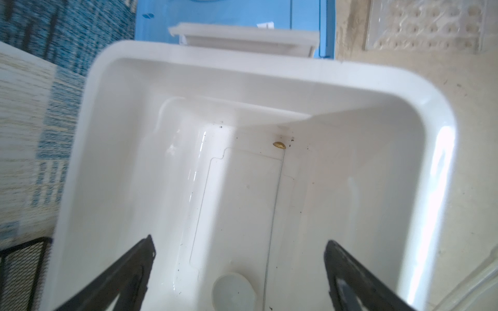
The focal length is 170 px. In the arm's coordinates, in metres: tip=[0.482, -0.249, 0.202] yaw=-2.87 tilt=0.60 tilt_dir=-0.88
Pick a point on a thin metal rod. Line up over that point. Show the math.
Thin metal rod: pixel (273, 215)
Going straight down, the gripper lands at: (269, 195)
Error right in the picture ≈ 0.007 m
Error up in the picture ≈ -0.028 m
Picture right, in the arm's axes = (cos(yaw), sin(yaw)) = (cos(-2.87), sin(-2.87)) = (-0.963, -0.268)
Picture up, in the arm's axes = (-sin(yaw), cos(yaw)) = (0.268, -0.963)
Move = error right × picture right + error up × picture up = 0.007 × (-0.963, -0.268) + (-0.028) × (0.268, -0.963) = (-0.014, 0.025) m
Goal = tip + move = (0.482, -0.249) + (-0.014, 0.025) = (0.468, -0.224) m
Length of the move = √((-0.014)² + 0.025²) = 0.029 m
Lined up to begin with (within 0.02 m)? 0.029 ≥ 0.02, so no
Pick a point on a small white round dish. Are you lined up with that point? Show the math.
Small white round dish: pixel (234, 292)
Going straight down, the gripper lands at: (269, 195)
Error right in the picture ≈ -0.052 m
Error up in the picture ≈ -0.132 m
Picture right, in the arm's axes = (cos(yaw), sin(yaw)) = (cos(-2.87), sin(-2.87)) = (-0.963, -0.268)
Picture up, in the arm's axes = (-sin(yaw), cos(yaw)) = (0.268, -0.963)
Move = error right × picture right + error up × picture up = -0.052 × (-0.963, -0.268) + (-0.132) × (0.268, -0.963) = (0.015, 0.141) m
Goal = tip + move = (0.482, -0.249) + (0.015, 0.141) = (0.497, -0.108) m
Length of the move = √(0.015² + 0.141²) = 0.142 m
Lined up (within 0.02 m)? 0.142 ≥ 0.02, so no
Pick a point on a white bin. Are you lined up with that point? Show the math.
White bin: pixel (420, 113)
Going straight down, the gripper lands at: (269, 195)
Error right in the picture ≈ 0.092 m
Error up in the picture ≈ 0.067 m
Picture right, in the arm's axes = (cos(yaw), sin(yaw)) = (cos(-2.87), sin(-2.87)) = (-0.963, -0.268)
Picture up, in the arm's axes = (-sin(yaw), cos(yaw)) = (0.268, -0.963)
Move = error right × picture right + error up × picture up = 0.092 × (-0.963, -0.268) + 0.067 × (0.268, -0.963) = (-0.071, -0.089) m
Goal = tip + move = (0.482, -0.249) + (-0.071, -0.089) = (0.411, -0.338) m
Length of the move = √((-0.071)² + (-0.089)²) = 0.114 m
Lined up (within 0.02 m)? 0.114 ≥ 0.02, so no
